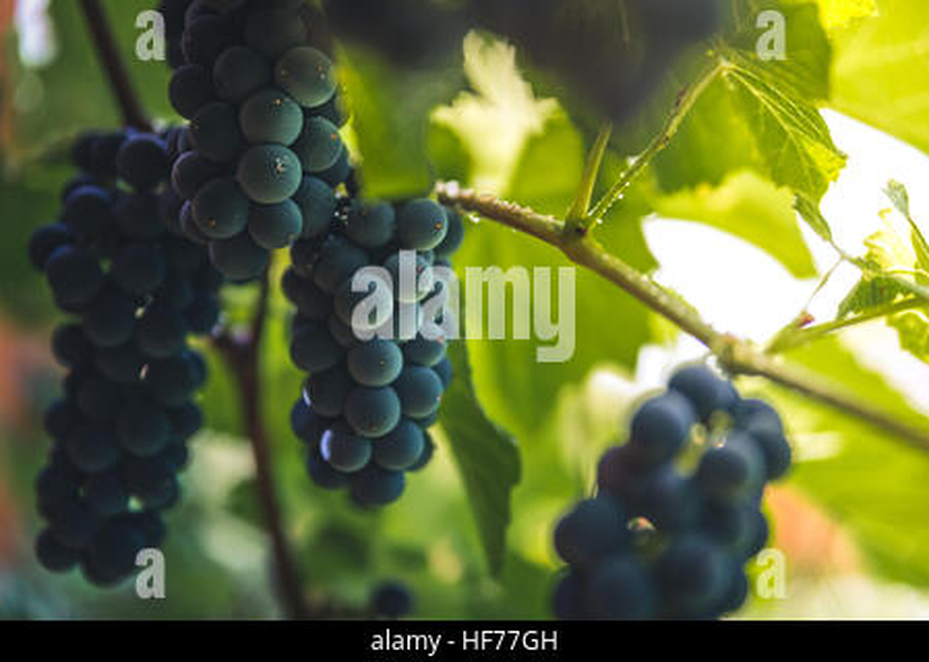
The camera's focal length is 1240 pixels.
Input: What is the maximum extent of the grape bunch at (121, 354) in centimeters?
Output: Approximately 12 cm.
Input: Before I pick it up, is the single grape at (592, 532) wider than 3 cm? Write 1 for yes and 0 for no.
Output: 0
Input: For the single grape at (592, 532) and the grape bunch at (121, 354), which is farther from the camera?
Output: The grape bunch.
